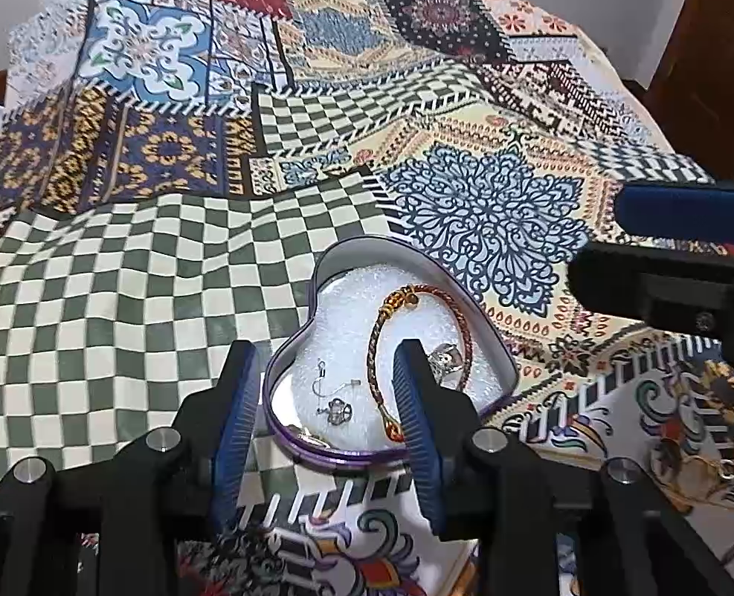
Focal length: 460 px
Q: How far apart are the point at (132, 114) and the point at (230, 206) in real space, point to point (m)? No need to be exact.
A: About 0.14 m
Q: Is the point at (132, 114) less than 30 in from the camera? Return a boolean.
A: True
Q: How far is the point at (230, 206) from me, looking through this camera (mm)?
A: About 267 mm
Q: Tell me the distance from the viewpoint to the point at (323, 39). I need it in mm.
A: About 475 mm
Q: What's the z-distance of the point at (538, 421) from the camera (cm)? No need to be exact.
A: About 19 cm
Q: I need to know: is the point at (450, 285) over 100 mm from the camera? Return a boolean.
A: True
